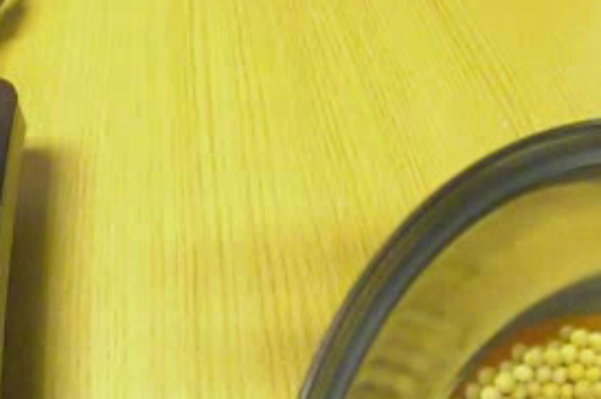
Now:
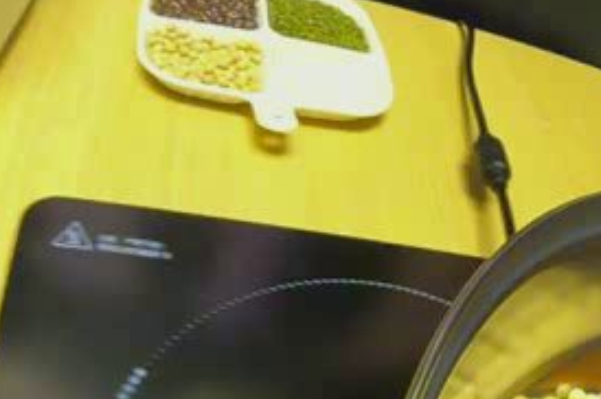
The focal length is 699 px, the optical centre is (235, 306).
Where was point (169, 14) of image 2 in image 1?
out of view
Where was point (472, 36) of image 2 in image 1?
out of view
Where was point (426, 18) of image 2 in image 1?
out of view
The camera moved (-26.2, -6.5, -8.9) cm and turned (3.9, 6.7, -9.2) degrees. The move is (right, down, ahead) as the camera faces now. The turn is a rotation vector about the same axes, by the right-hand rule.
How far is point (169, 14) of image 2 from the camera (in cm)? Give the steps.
In image 1: out of view, so can't triangulate
Depth ≈ 38.7 cm
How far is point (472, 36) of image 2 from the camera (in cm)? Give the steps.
In image 1: out of view, so can't triangulate
Depth ≈ 48.0 cm
